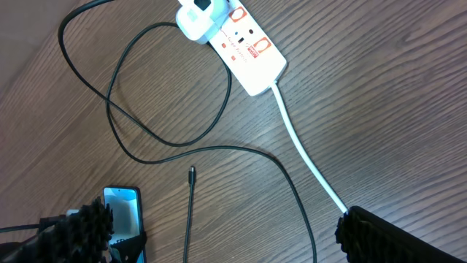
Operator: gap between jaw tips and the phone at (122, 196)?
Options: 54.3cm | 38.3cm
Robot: 38.3cm
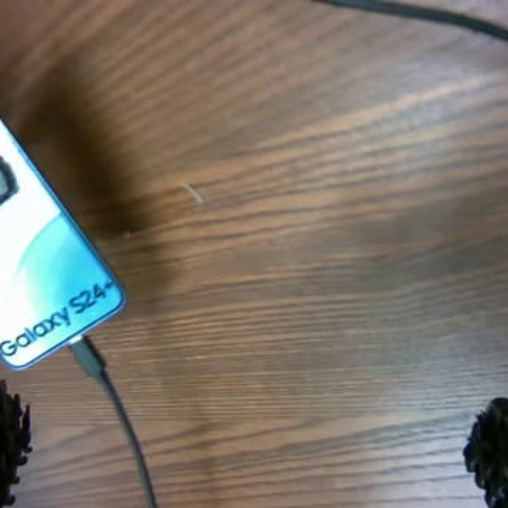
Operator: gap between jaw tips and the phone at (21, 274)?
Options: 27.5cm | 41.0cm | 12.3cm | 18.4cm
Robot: 18.4cm
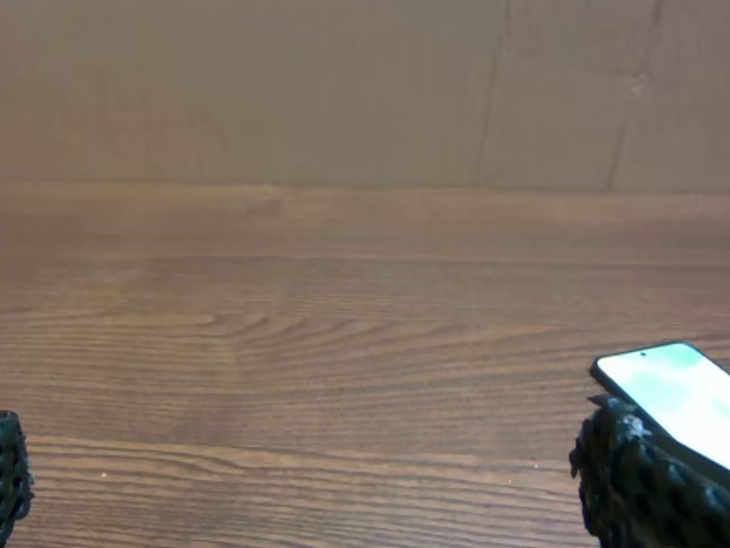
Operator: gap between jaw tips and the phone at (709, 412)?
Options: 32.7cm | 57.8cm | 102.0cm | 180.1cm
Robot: 32.7cm
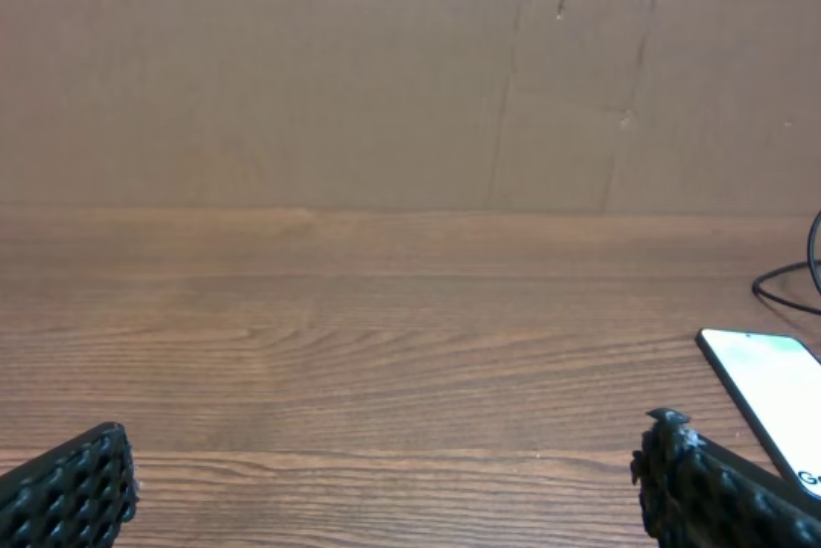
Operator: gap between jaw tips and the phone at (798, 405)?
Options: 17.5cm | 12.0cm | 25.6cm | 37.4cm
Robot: 37.4cm
